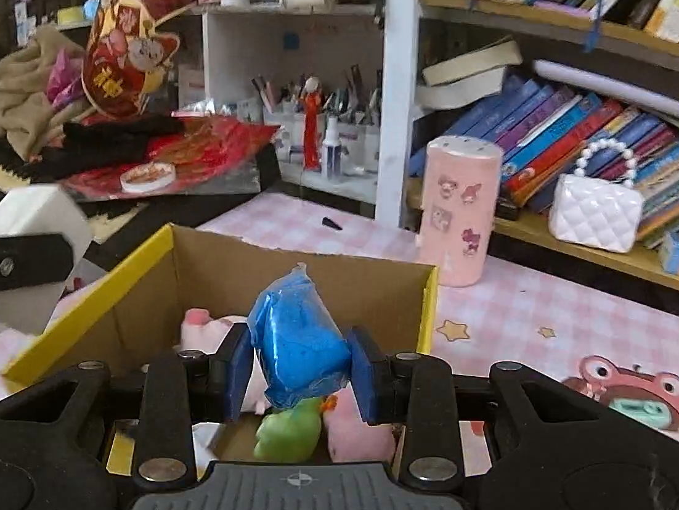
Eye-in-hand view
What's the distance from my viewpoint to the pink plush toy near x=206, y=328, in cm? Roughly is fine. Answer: approximately 34 centimetres
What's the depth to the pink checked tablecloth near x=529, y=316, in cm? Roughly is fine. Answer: approximately 47 centimetres
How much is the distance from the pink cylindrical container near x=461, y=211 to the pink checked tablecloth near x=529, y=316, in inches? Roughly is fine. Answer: approximately 6 inches
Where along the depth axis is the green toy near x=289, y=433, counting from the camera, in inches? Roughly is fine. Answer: approximately 11 inches
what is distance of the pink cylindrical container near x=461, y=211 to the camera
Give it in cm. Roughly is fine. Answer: approximately 48 centimetres
